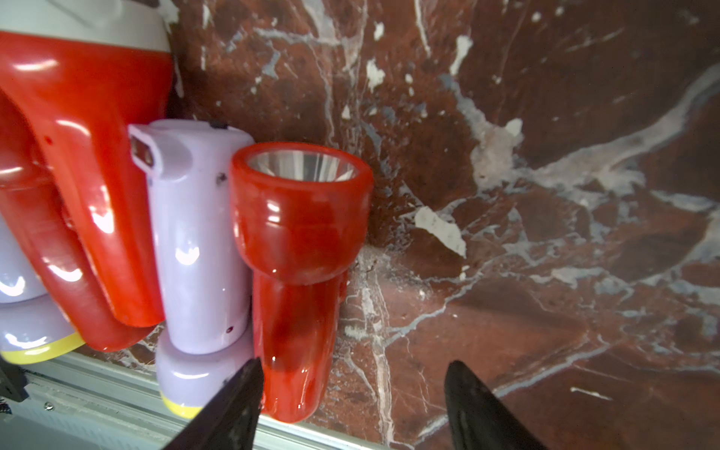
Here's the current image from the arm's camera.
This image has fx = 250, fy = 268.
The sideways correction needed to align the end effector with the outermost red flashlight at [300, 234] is 0.015 metres to the left.
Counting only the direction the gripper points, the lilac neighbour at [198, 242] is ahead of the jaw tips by 0.017 metres.
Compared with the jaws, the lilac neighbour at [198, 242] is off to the left.
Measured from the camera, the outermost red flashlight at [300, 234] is 0.071 metres away.
